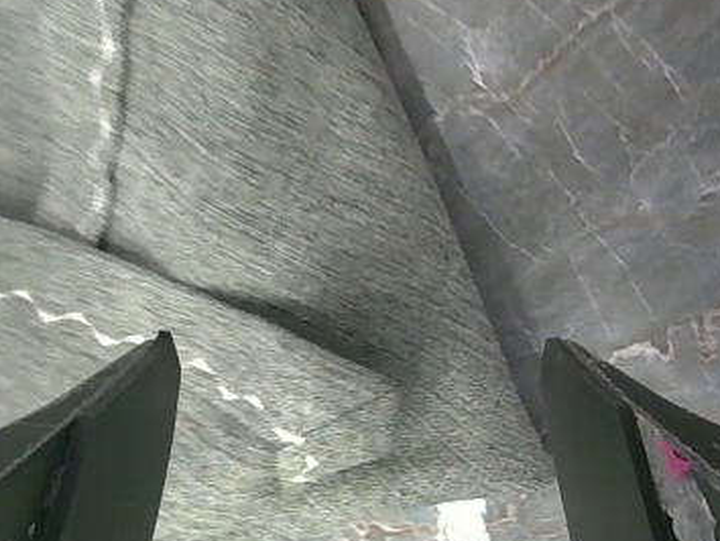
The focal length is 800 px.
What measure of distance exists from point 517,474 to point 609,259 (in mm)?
53

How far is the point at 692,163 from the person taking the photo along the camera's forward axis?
16.2 cm

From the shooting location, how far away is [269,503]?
19.7cm

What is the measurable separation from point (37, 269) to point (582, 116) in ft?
0.49

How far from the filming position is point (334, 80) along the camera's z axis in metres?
0.18

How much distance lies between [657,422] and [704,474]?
0.052 feet

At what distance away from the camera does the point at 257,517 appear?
0.20 metres

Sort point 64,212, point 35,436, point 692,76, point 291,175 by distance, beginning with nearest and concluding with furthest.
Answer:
point 35,436 → point 692,76 → point 291,175 → point 64,212

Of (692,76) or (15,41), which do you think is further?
(15,41)

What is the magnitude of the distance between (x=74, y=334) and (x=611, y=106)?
0.489ft

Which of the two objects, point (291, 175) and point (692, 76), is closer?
point (692, 76)

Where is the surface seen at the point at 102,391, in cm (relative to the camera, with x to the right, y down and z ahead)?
(-3.7, 1.8, 11.7)

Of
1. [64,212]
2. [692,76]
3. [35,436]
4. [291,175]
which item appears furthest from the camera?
[64,212]

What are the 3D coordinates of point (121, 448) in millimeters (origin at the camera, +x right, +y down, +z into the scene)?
(-34, 26, 115)

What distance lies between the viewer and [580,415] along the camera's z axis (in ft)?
0.41

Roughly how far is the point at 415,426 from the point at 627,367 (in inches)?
1.93

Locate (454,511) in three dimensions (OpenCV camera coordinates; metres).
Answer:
(0.024, 0.060, 0.200)

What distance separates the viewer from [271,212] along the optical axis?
0.18 meters

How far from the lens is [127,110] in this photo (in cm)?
19.7

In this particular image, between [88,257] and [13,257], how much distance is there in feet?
0.10

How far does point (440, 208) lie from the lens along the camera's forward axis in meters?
0.18

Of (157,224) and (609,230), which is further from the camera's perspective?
(157,224)

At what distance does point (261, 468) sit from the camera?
18.9cm
